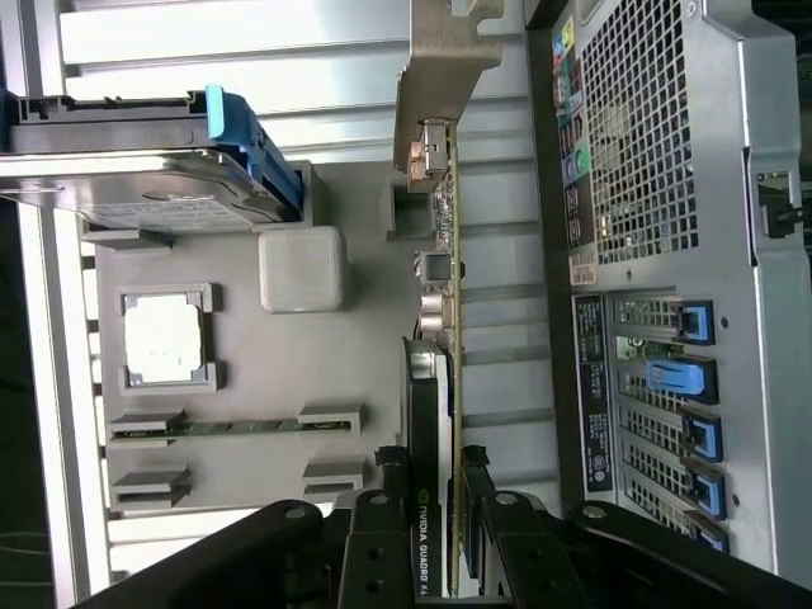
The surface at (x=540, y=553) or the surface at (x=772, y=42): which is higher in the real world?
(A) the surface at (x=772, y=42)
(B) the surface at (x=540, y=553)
B
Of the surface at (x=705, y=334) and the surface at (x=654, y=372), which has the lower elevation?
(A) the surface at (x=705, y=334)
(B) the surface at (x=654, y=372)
B
